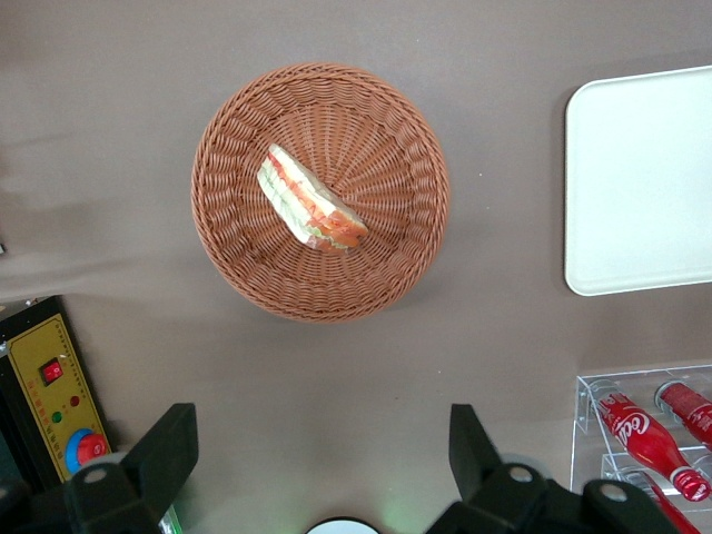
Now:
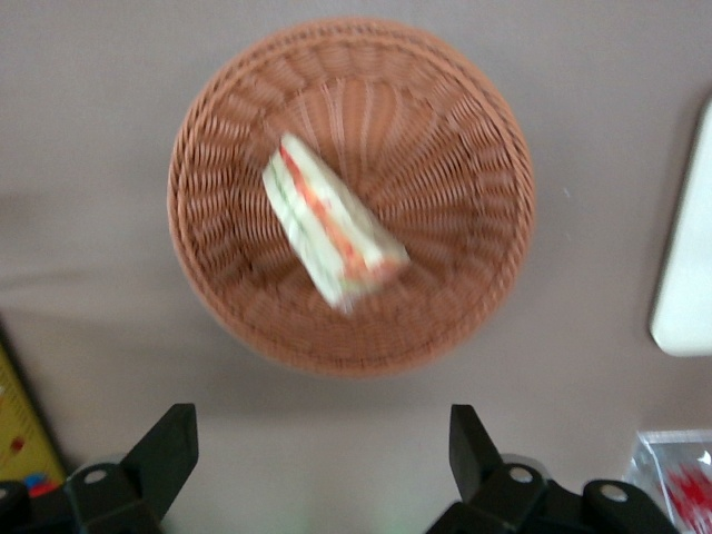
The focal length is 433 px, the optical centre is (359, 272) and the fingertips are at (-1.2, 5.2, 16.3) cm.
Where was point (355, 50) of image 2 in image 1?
[314, 84]
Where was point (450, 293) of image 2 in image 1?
[400, 255]
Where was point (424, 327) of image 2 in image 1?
[383, 282]
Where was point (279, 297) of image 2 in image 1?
[274, 266]
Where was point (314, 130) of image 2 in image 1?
[292, 142]
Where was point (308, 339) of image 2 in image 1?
[297, 296]
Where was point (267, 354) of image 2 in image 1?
[265, 306]
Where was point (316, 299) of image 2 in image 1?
[301, 267]
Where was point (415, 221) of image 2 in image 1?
[369, 202]
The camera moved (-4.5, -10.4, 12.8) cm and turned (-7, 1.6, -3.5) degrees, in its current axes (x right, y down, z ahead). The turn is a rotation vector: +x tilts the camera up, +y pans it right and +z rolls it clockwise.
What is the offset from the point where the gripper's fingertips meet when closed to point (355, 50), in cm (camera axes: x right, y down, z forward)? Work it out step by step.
In image 1: (314, 84)
Lens distortion: small
With the camera's turn undone = (314, 84) rotated by (7, -1.6, 3.5) degrees = (312, 14)
Parallax in x = 312 - 355 = -43 px
Pixels from centre = 312 - 359 = -47 px
Depth = (focal length * move right - pixels from centre * move ahead) / parallax = (433 * (-4.5) - (-47) * 12.8) / (-43) = (-1948.5 - (-601.6)) / (-43) = -1346.9 / (-43) = 31.3 cm
Right of the camera = (x - centre x) * depth / focal length = (355 - 359) * 31.3 / 433 = -0.3 cm
Down from the camera = (y - centre y) * depth / focal length = (50 - 272) * 31.3 / 433 = -16.0 cm
From the fingertips = (right, down, depth) - fingertips = (-0.3, -16.0, 31.3) - (-1.2, 5.2, 16.3) = (0.9, -21.2, 15.0) cm
Would the fingertips close on that exact spot? no
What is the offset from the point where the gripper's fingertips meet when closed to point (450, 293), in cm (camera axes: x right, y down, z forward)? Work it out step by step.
In image 1: (400, 255)
Lens distortion: small
With the camera's turn undone = (400, 255) rotated by (7, -1.6, 3.5) degrees = (391, 204)
Parallax in y = 204 - 293 = -89 px
Pixels from centre = 204 - 272 = -68 px
Depth = (focal length * move down - pixels from centre * move ahead) / parallax = (433 * (-10.4) - (-68) * 12.8) / (-89) = (-4503.2 - (-870.4)) / (-89) = -3632.8 / (-89) = 40.8 cm
Right of the camera = (x - centre x) * depth / focal length = (450 - 359) * 40.8 / 433 = 8.6 cm
Down from the camera = (y - centre y) * depth / focal length = (293 - 272) * 40.8 / 433 = 2.0 cm
From the fingertips = (right, down, depth) - fingertips = (8.6, 2.0, 40.8) - (-1.2, 5.2, 16.3) = (9.8, -3.2, 24.5) cm
Would the fingertips close on that exact spot? no
